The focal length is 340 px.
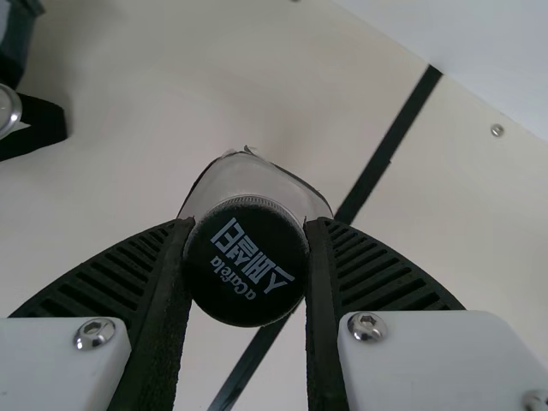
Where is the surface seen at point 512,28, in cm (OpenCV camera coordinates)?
(19.3, -14.3, 27.0)

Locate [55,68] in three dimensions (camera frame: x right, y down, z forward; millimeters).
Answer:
(-215, -133, 326)

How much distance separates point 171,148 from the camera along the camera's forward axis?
1.065 feet

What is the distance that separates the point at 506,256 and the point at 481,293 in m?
0.05

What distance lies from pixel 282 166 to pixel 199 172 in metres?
0.08

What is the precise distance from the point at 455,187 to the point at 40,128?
40.6cm

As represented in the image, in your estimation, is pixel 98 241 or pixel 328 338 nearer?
pixel 328 338

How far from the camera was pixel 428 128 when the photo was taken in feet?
1.13

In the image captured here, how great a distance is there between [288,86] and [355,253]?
278 mm

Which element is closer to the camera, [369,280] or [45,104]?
[369,280]

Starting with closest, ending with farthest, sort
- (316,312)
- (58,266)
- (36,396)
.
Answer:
(36,396) < (316,312) < (58,266)

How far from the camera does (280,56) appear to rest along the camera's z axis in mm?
342

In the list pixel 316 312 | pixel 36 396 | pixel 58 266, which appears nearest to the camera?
pixel 36 396

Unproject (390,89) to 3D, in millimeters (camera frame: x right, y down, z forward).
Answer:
(119, -119, 345)

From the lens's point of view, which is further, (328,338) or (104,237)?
(104,237)

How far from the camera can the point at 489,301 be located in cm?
32.9

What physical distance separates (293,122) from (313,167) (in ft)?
0.16

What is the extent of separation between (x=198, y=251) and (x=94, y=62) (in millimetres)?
319

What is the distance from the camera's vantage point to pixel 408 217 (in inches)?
13.10

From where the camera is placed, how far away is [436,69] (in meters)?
0.35

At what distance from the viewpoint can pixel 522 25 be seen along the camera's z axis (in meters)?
0.26

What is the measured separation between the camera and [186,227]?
112 millimetres

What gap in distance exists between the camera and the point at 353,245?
0.10 meters
